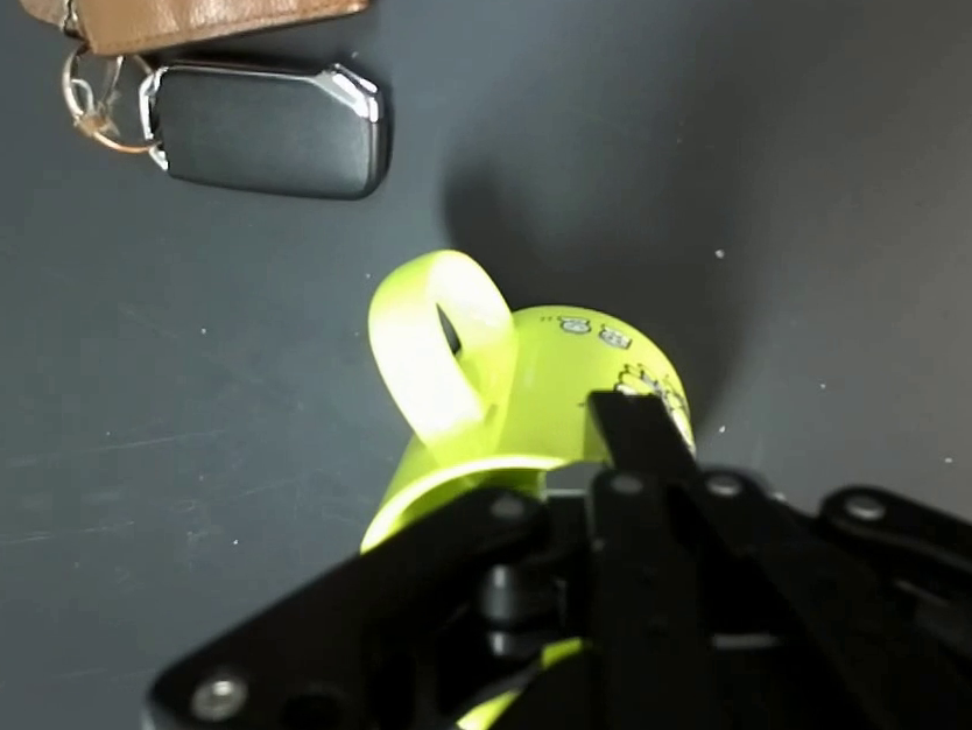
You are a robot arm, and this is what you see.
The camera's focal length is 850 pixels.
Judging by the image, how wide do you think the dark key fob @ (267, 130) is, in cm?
3.6 centimetres

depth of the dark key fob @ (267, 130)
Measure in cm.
Its depth is about 25.0 centimetres.

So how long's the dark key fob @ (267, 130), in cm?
Maybe 7.4 centimetres.

